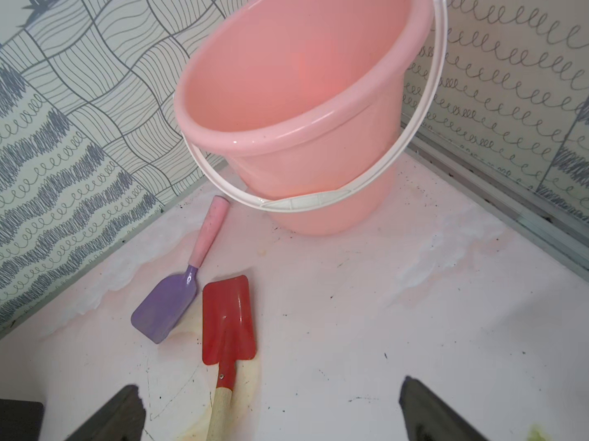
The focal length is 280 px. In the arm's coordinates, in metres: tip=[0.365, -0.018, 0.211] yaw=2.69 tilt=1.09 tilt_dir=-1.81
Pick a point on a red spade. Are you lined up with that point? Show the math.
Red spade: at (227, 325)
Spot straight below the gripper: (351, 422)
Error right in the image ≈ -0.125 m
Error up in the image ≈ 0.091 m
Image right, in the arm's axes = (cos(yaw), sin(yaw)) = (cos(2.69), sin(2.69)) = (-0.900, 0.436)
Image up, in the arm's axes = (-sin(yaw), cos(yaw)) = (-0.436, -0.900)
Move = error right × image right + error up × image up = -0.125 × (-0.900, 0.436) + 0.091 × (-0.436, -0.900) = (0.073, -0.136) m
Goal = tip + move = (0.365, -0.018) + (0.073, -0.136) = (0.438, -0.154) m
Length of the move = √(0.073² + (-0.136)²) = 0.154 m
Lined up (within 0.02 m)? 0.154 ≥ 0.02, so no
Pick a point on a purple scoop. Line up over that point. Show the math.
Purple scoop: at (167, 307)
Spot straight below the gripper: (351, 422)
Error right in the image ≈ -0.215 m
Error up in the image ≈ 0.121 m
Image right, in the arm's axes = (cos(yaw), sin(yaw)) = (cos(2.69), sin(2.69)) = (-0.900, 0.436)
Image up, in the arm's axes = (-sin(yaw), cos(yaw)) = (-0.436, -0.900)
Move = error right × image right + error up × image up = -0.215 × (-0.900, 0.436) + 0.121 × (-0.436, -0.900) = (0.141, -0.203) m
Goal = tip + move = (0.365, -0.018) + (0.141, -0.203) = (0.506, -0.221) m
Length of the move = √(0.141² + (-0.203)²) = 0.247 m
Lined up already (within 0.02 m)? 0.247 ≥ 0.02, so no
